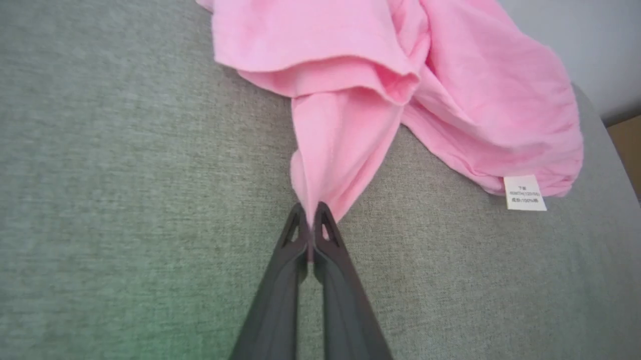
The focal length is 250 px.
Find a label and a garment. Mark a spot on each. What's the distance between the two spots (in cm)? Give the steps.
Label: at (524, 198), depth: about 15.6 cm
Garment: at (428, 65), depth: about 14.3 cm
Difference across the image: about 10.6 cm
Depth difference = 15.6 - 14.3 = 1.3 cm
Distance = sqrt(difference across the image^2 + depth difference^2) = sqrt(10.6^2 + 1.3^2) = 10.7 cm
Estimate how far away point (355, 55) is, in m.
0.101
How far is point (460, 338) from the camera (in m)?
0.137
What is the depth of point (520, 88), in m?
0.142
